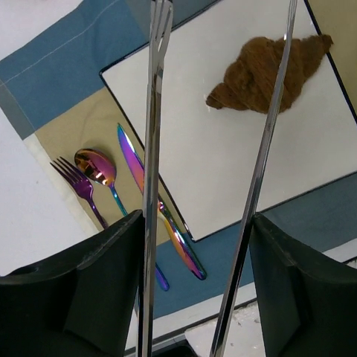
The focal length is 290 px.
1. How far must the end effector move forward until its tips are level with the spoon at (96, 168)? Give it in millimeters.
Roughly 142 mm.
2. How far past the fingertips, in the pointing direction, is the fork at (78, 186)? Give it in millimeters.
Roughly 143 mm.
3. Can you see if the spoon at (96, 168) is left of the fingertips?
Yes.
